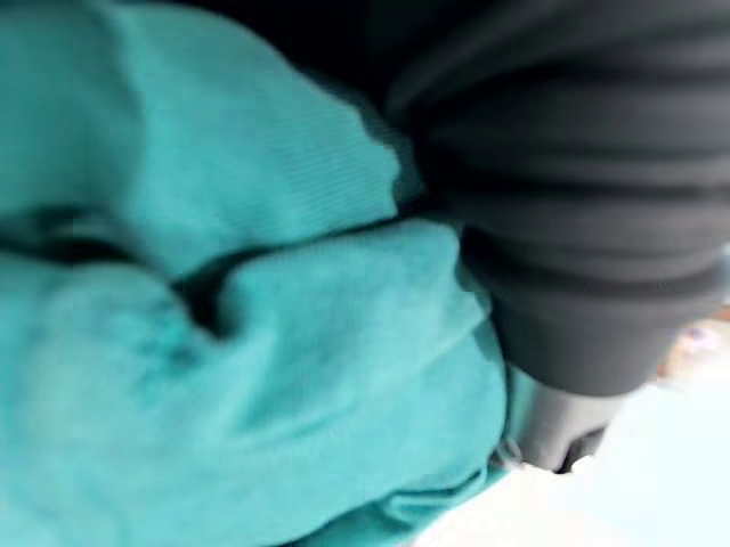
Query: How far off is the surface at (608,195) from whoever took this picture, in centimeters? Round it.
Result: About 7 centimeters.
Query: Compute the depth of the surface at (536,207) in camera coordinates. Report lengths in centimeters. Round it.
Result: Depth: 7 centimeters.
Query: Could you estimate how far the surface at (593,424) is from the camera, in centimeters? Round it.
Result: 11 centimeters.
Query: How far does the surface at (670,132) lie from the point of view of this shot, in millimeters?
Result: Its depth is about 60 millimeters.
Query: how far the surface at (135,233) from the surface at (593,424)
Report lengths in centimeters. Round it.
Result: ~13 centimeters
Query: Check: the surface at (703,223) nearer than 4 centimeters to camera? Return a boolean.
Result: False
